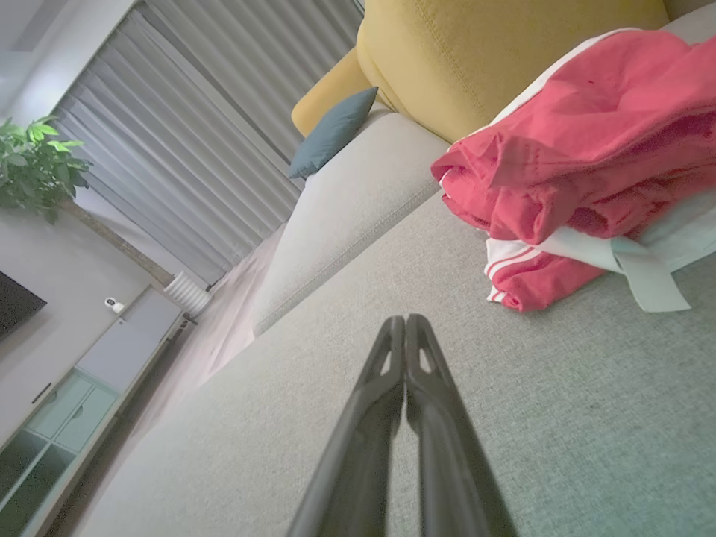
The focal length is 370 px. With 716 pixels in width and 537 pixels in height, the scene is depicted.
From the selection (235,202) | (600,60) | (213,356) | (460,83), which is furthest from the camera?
(235,202)

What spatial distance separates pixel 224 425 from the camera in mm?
375

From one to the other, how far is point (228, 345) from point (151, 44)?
2.896 metres

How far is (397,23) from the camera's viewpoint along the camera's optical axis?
0.568 m

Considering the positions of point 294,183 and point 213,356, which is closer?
point 213,356

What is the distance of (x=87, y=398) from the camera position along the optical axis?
2237 millimetres

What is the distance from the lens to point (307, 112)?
2863 millimetres

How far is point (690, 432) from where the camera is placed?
0.371 feet

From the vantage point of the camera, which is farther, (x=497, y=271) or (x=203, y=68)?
(x=203, y=68)

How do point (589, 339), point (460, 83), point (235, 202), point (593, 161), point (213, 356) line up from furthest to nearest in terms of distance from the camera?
point (235, 202) > point (213, 356) > point (460, 83) > point (589, 339) > point (593, 161)

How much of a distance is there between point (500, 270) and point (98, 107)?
4.474m

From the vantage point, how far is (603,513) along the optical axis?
4.57 inches

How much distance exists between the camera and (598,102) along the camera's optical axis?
6.89 inches

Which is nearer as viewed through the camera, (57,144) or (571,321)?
(571,321)

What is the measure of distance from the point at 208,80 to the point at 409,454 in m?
4.060

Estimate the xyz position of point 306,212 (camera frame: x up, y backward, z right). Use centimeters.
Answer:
(15.4, -105.6, -13.8)

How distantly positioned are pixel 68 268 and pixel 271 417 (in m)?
3.579

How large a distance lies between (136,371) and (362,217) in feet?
8.291

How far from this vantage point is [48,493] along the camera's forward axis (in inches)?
71.54

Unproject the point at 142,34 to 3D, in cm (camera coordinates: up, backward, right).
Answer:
(198.1, -341.8, -182.2)

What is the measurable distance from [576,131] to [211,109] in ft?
13.265

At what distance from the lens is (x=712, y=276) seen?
5.56 inches

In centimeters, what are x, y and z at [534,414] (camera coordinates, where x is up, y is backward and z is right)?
(-6.7, -15.7, 8.1)
